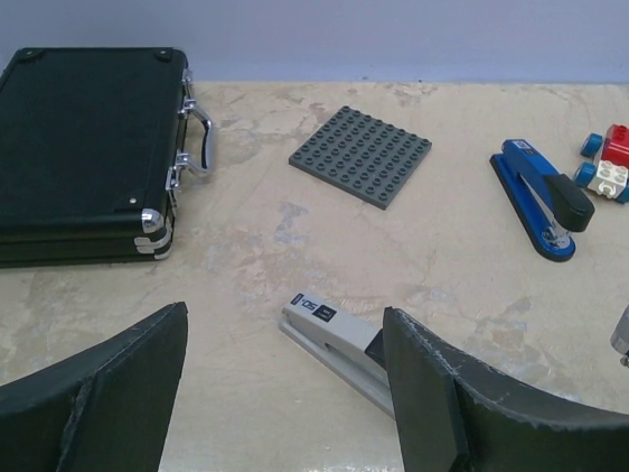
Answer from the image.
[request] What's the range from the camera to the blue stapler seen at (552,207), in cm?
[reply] 42.7 centimetres
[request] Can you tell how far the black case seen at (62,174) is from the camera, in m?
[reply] 0.401 metres
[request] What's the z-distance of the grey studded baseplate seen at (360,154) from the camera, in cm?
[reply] 51.5 centimetres
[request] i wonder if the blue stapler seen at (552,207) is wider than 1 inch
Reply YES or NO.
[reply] YES
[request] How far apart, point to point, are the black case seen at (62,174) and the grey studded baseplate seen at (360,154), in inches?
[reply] 12.4 inches
